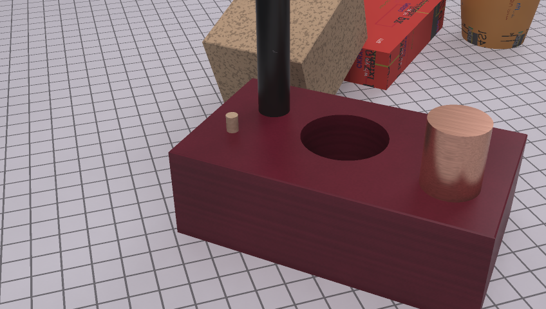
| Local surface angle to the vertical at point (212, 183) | 0 degrees |
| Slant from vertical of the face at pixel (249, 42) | 69 degrees |
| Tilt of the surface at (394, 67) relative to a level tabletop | 90 degrees |
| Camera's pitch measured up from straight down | 57 degrees |
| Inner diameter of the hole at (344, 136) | 4cm |
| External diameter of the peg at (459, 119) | 2cm |
